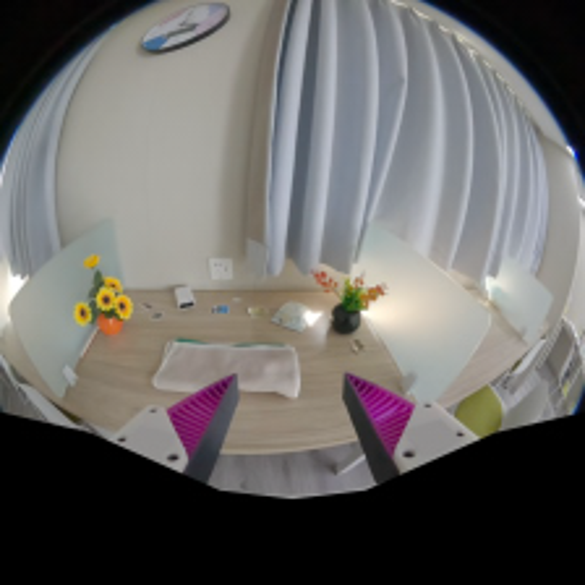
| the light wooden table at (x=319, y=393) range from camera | 0.53 m. |
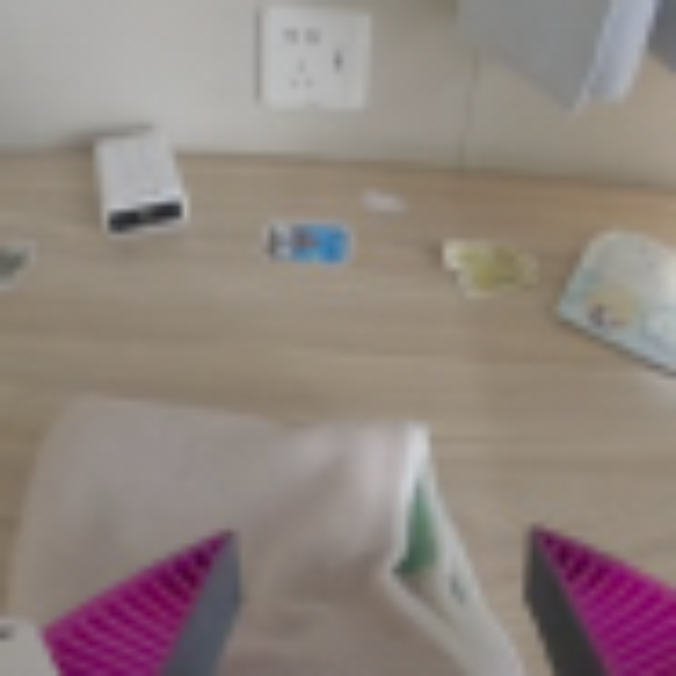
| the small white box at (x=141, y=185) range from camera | 0.47 m. |
